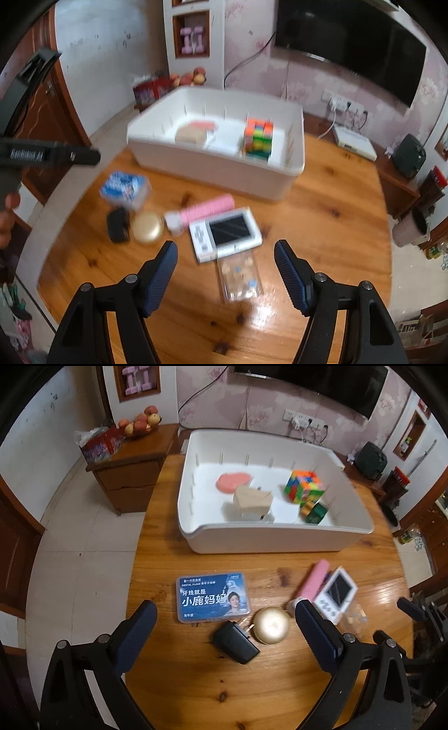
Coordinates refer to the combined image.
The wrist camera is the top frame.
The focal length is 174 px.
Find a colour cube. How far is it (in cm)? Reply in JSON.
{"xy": [258, 136], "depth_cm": 30.9}
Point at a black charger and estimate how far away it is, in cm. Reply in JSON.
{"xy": [119, 224], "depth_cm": 22.7}
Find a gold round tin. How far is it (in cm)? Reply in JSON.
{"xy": [147, 227], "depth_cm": 23.4}
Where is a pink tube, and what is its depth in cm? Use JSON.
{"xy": [203, 211], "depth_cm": 24.5}
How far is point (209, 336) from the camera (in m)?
0.166
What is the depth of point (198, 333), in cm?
16.8
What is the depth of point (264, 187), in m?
0.255
